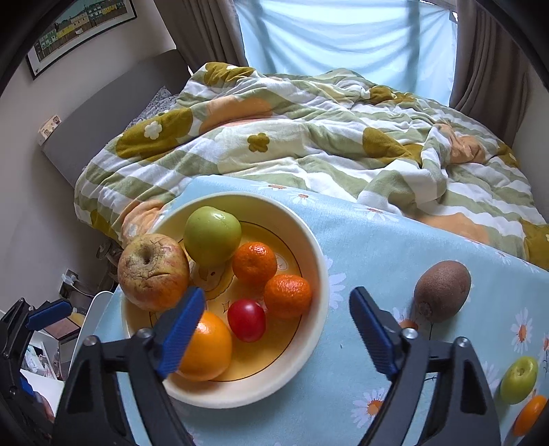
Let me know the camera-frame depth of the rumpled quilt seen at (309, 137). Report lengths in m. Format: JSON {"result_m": 0.552}
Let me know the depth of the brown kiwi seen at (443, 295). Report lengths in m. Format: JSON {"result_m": 0.123}
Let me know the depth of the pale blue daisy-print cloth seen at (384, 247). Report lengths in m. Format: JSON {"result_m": 0.190}
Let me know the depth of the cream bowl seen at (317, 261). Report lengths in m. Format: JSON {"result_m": 0.158}
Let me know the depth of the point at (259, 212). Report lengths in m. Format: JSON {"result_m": 0.208}
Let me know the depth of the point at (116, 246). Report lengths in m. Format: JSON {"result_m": 0.957}
